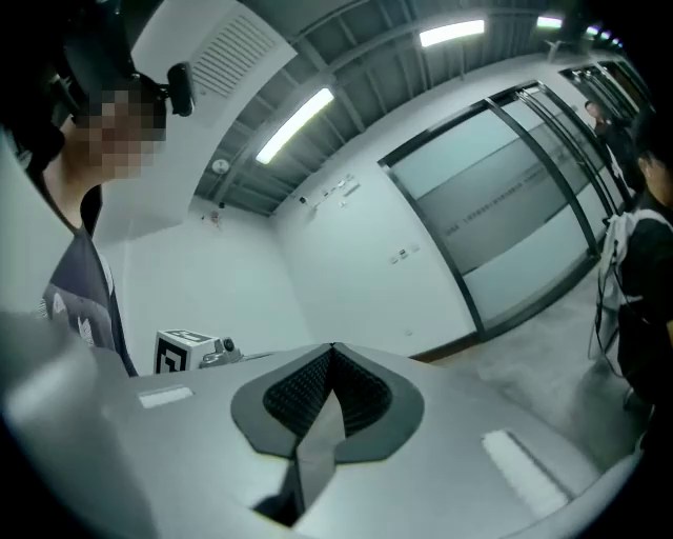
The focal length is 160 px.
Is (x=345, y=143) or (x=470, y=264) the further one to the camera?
(x=345, y=143)

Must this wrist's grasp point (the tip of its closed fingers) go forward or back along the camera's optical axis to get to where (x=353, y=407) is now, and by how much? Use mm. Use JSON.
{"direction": "back", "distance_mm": 31}

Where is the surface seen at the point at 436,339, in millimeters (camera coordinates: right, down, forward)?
(1175, 848, 1596)

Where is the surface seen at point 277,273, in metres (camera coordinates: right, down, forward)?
(-0.968, 0.105, 2.534)

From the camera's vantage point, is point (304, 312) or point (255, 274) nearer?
point (255, 274)

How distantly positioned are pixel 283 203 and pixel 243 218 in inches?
31.77

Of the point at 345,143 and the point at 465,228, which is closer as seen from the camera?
the point at 465,228

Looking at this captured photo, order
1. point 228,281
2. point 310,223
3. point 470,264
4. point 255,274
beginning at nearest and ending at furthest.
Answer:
1. point 470,264
2. point 228,281
3. point 255,274
4. point 310,223

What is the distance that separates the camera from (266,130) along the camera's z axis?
4.984ft

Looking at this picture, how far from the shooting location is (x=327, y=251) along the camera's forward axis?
2.348 metres

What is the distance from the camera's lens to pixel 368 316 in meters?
2.015

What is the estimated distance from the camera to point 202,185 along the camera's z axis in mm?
1807

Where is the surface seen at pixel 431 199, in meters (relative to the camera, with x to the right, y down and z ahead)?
(1.168, -0.824, 1.708)

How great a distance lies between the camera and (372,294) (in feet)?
6.571

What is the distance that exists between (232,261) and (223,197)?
1.152 m

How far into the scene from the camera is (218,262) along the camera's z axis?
1.769 metres

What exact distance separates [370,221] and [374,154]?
1.043m

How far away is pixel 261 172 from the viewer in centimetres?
212.5

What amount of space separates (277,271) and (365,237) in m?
1.516

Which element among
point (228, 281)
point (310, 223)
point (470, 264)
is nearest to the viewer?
point (470, 264)

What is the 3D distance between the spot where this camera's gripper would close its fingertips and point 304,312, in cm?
258.3

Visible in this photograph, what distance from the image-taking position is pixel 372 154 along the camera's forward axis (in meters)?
2.030

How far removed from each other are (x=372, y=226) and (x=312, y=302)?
1.436 metres

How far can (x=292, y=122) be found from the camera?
141.3 centimetres

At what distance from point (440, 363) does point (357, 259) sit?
162.7 cm

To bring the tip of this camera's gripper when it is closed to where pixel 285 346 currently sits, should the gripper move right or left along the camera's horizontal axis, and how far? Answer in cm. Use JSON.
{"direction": "left", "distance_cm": 67.4}

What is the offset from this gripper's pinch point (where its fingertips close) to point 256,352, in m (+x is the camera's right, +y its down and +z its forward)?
(-0.926, 0.942, 1.520)
